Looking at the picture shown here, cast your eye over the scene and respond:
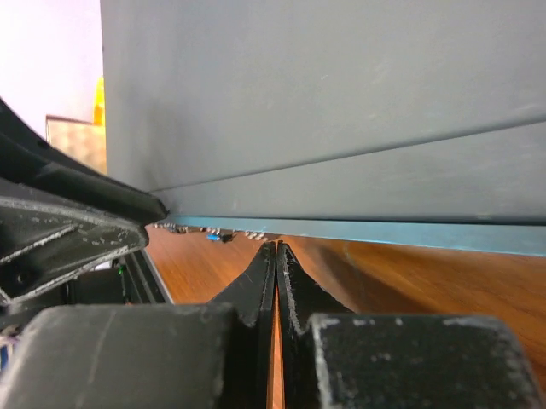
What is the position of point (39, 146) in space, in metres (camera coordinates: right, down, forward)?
(-0.138, -0.036, 0.190)

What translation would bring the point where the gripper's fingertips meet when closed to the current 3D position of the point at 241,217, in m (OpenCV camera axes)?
(-0.014, -0.015, -0.019)

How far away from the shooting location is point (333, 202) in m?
0.088

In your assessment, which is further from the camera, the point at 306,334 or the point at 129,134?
the point at 129,134

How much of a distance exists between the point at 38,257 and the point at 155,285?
218mm

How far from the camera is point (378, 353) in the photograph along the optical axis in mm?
31

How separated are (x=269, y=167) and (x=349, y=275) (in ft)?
0.204

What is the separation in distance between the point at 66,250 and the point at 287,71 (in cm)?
14.8

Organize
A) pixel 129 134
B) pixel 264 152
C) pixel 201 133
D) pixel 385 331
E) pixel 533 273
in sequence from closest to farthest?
1. pixel 385 331
2. pixel 533 273
3. pixel 264 152
4. pixel 201 133
5. pixel 129 134

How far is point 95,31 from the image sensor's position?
0.566 m

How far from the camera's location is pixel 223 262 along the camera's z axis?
0.242 m

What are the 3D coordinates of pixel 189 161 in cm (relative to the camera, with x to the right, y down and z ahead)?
(-4.6, -2.5, 17.1)

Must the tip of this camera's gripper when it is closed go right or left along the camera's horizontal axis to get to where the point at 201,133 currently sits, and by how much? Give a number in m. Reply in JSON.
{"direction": "left", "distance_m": 0.035}

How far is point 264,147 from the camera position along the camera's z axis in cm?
11.4

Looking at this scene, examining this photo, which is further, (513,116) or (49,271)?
(49,271)

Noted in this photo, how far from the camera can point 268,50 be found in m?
0.109

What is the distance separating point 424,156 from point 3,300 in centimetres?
21.0

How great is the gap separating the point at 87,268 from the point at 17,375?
0.169 m

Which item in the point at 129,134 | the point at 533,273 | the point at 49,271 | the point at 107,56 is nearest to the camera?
the point at 533,273

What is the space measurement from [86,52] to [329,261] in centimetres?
62.2

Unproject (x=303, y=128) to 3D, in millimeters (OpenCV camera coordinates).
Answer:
(7, -23, 97)

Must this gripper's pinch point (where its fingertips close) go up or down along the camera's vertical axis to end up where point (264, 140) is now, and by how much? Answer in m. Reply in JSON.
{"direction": "up", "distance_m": 0.042}

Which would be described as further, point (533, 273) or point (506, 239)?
point (533, 273)

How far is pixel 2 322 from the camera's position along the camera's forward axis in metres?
0.353

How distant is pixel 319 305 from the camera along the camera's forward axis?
8.0 cm

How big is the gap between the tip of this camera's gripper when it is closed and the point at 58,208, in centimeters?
10.8

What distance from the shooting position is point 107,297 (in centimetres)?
42.6
